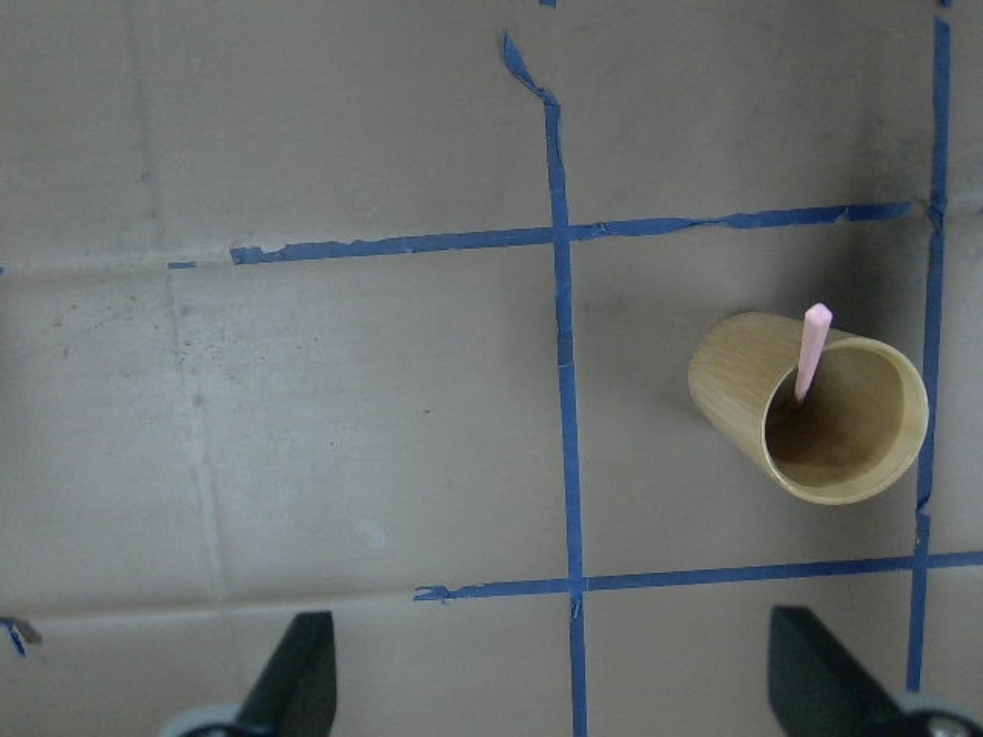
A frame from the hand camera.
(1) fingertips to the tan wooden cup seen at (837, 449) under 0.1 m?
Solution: Nope.
